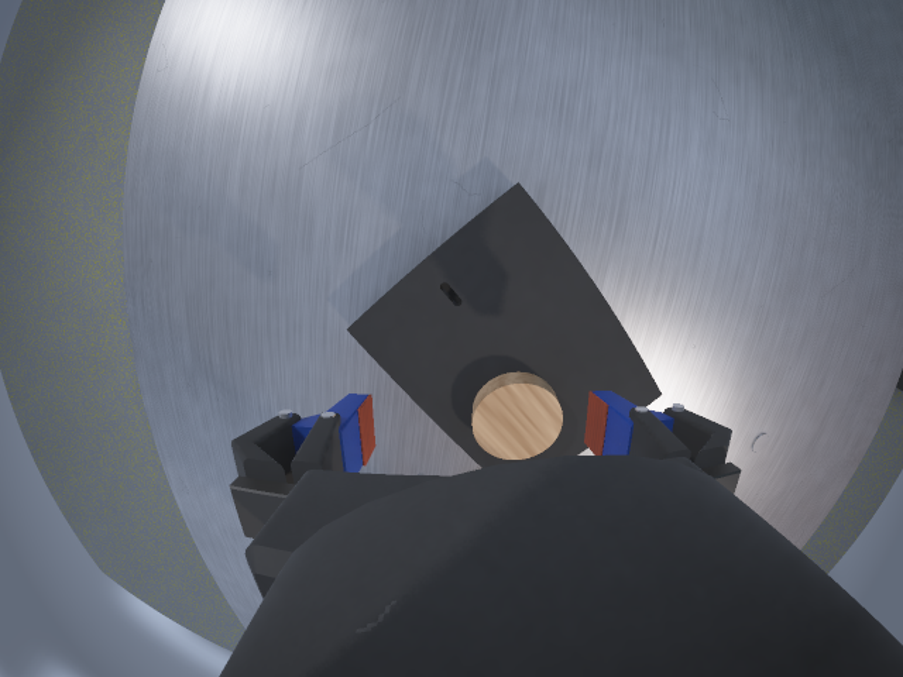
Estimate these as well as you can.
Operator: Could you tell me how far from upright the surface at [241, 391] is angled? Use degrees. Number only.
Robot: 90
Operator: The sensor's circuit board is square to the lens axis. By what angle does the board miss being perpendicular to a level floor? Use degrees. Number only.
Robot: 71
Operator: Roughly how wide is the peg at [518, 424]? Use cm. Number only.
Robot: 4.9
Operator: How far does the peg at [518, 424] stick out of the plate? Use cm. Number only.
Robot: 1.4
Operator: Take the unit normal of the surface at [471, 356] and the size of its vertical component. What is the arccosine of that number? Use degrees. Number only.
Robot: 0
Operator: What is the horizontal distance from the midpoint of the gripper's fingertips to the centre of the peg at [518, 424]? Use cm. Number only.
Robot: 3.4
